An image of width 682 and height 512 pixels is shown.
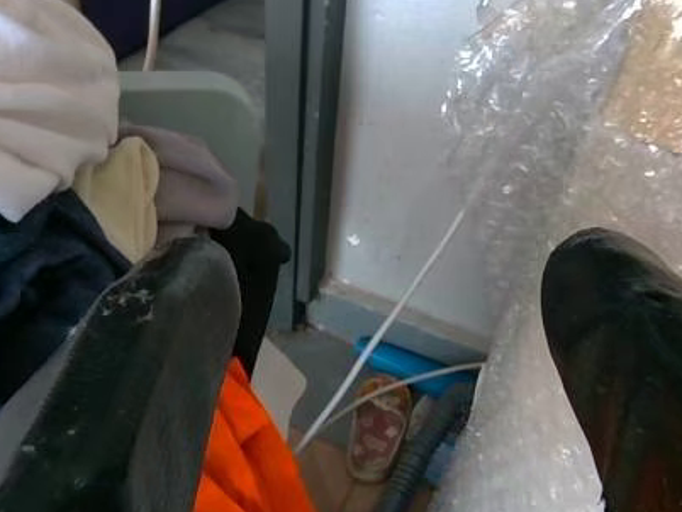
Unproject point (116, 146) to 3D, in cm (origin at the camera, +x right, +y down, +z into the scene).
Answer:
(-8.7, -4.3, 26.5)

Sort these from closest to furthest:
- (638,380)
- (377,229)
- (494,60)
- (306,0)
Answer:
(638,380) → (494,60) → (306,0) → (377,229)

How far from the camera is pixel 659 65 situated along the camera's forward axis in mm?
163

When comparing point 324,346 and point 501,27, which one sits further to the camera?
point 324,346

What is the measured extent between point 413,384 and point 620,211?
78.1 centimetres

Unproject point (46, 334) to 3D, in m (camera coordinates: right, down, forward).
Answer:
(-0.081, 0.022, 0.189)

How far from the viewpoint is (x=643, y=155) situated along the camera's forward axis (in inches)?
6.74

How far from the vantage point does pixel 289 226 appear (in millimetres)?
902

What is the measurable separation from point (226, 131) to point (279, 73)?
35.8cm

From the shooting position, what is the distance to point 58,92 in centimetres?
19.9

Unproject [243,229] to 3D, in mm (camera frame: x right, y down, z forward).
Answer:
(-52, -14, 365)

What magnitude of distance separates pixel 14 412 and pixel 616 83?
159mm

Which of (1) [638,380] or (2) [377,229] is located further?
(2) [377,229]

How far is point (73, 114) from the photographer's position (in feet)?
0.680

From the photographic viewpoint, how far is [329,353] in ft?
3.209

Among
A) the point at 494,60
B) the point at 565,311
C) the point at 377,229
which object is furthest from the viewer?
the point at 377,229

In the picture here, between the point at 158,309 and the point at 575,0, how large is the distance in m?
0.159

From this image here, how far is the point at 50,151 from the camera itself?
19.0 cm

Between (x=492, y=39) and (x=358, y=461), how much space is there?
760 millimetres

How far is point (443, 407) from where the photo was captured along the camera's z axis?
35.34 inches

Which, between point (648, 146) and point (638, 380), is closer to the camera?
point (638, 380)

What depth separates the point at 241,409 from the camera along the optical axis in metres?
0.258

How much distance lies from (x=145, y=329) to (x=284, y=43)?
0.733 m
